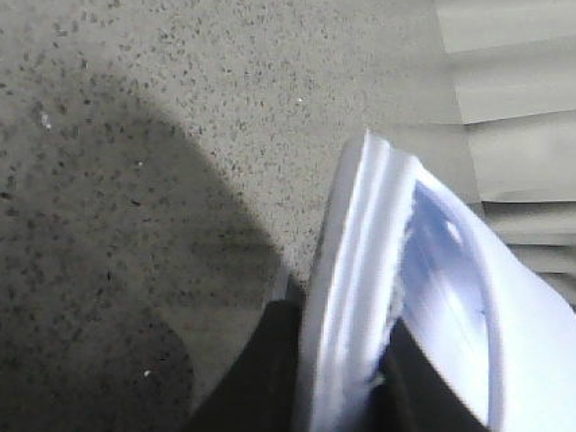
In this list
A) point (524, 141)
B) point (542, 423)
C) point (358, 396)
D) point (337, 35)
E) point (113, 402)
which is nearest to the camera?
point (358, 396)

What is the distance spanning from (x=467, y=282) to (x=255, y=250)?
5.27 inches

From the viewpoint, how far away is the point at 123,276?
199 millimetres

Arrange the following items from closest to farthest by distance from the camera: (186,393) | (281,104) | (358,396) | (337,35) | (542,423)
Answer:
(358,396) → (542,423) → (186,393) → (281,104) → (337,35)

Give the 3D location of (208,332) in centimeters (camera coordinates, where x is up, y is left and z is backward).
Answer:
(-4.1, 2.8, -24.3)

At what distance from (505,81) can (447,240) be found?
0.64 meters

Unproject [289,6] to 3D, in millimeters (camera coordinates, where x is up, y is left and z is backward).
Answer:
(99, 0, -309)

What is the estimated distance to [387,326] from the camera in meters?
0.10

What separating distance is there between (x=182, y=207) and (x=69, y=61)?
6.6cm

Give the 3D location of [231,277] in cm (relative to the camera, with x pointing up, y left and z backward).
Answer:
(-2.3, 2.1, -25.8)

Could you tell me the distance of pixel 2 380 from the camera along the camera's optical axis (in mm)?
160

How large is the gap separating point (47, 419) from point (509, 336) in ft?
0.37

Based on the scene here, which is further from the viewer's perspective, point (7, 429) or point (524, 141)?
point (524, 141)

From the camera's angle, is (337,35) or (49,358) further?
(337,35)

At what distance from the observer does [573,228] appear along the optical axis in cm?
99.0

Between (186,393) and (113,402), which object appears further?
(186,393)

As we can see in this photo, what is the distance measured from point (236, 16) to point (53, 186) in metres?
0.12

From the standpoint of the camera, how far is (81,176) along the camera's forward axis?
7.19 inches

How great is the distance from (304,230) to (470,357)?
173mm

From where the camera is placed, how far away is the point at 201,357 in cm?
23.9

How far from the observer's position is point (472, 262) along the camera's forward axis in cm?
14.4

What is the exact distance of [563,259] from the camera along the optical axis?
3.529ft

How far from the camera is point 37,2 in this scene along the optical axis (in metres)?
0.17
